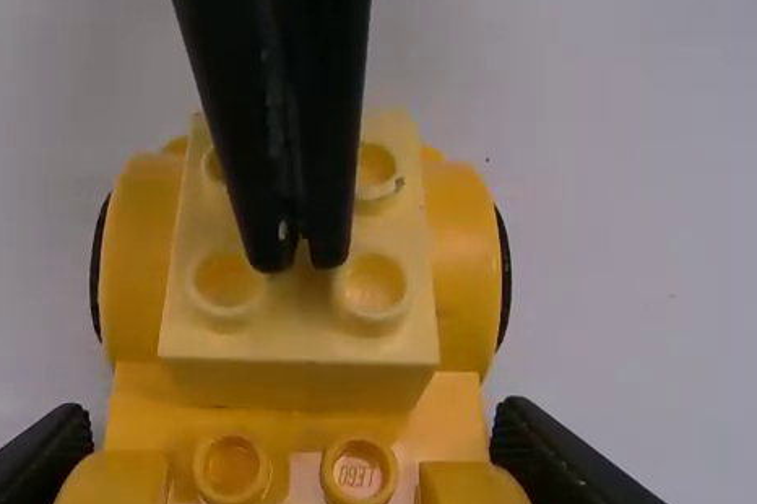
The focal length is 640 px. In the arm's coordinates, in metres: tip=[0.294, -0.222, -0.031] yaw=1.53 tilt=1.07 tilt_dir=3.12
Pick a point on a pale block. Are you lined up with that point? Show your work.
Pale block: pixel (302, 337)
Spot straight below the gripper: (293, 436)
Error right in the picture ≈ 0.003 m
Error up in the picture ≈ 0.003 m
Picture right, in the arm's axes = (cos(yaw), sin(yaw)) = (cos(1.53), sin(1.53)) = (0.041, 0.999)
Picture up, in the arm's axes = (-sin(yaw), cos(yaw)) = (-0.999, 0.041)
Move = error right · picture right + error up · picture up = 0.003 · (0.041, 0.999) + 0.003 · (-0.999, 0.041) = (-0.003, 0.003) m
Target = tip + move = (0.294, -0.222) + (-0.003, 0.003) = (0.291, -0.219) m
Length of the move = √((-0.003)² + 0.003²) = 0.004 m
Lined up (within 0.02 m)? 0.004 < 0.02, so yes
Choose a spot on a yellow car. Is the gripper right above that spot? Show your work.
Yellow car: pixel (142, 257)
Spot straight below the gripper: (293, 436)
Error right in the picture ≈ -0.020 m
Error up in the picture ≈ 0.018 m
Picture right, in the arm's axes = (cos(yaw), sin(yaw)) = (cos(1.53), sin(1.53)) = (0.041, 0.999)
Picture up, in the arm's axes = (-sin(yaw), cos(yaw)) = (-0.999, 0.041)
Move = error right · picture right + error up · picture up = -0.020 · (0.041, 0.999) + 0.018 · (-0.999, 0.041) = (-0.019, -0.019) m
Target = tip + move = (0.294, -0.222) + (-0.019, -0.019) = (0.275, -0.241) m
Length of the move = √((-0.019)² + (-0.019)²) = 0.027 m
Lined up (within 0.02 m)? 0.027 ≥ 0.02, so no
